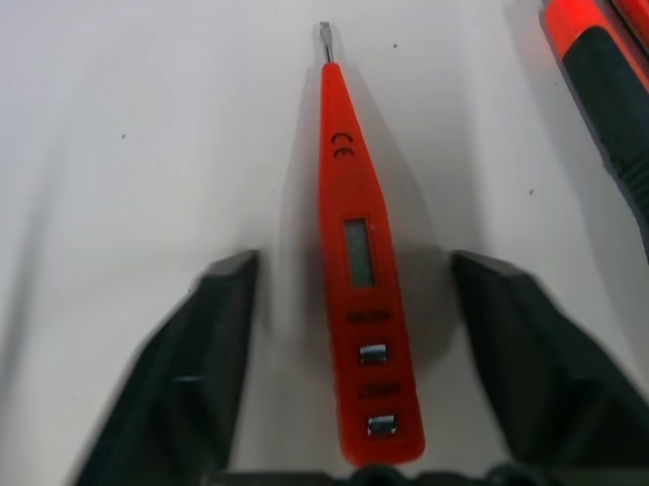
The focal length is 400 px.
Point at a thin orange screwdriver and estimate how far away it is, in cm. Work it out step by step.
Pixel: (355, 274)
Endpoints: (321, 248), (390, 238)
Size in pixels = sqrt((390 - 321)**2 + (248 - 238)**2) = 70 px
True size ~ 1.6 cm
Depth = focal length * true size / size in pixels = 400 * 1.6 / 70 = 9.1 cm
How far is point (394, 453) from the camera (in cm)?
8.1
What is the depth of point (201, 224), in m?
0.107
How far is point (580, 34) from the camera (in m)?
0.107
